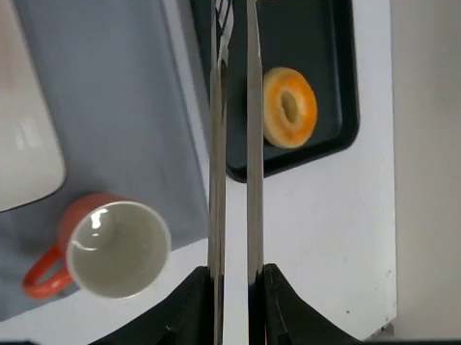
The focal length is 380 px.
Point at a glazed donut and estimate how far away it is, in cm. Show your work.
Location: (290, 103)
Edges: (290, 68), (290, 147)
Size in the image = 147 - 68 = 79 px
True size ≈ 9.2 cm
Depth = focal length × true size / size in the image = 380 × 9.2 / 79 = 44.3 cm
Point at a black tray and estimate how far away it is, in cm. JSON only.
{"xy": [305, 24], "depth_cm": 48.7}
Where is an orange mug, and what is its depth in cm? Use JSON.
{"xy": [112, 245], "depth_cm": 36.3}
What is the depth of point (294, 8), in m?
0.473
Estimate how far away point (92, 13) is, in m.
0.343
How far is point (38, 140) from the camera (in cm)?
32.3
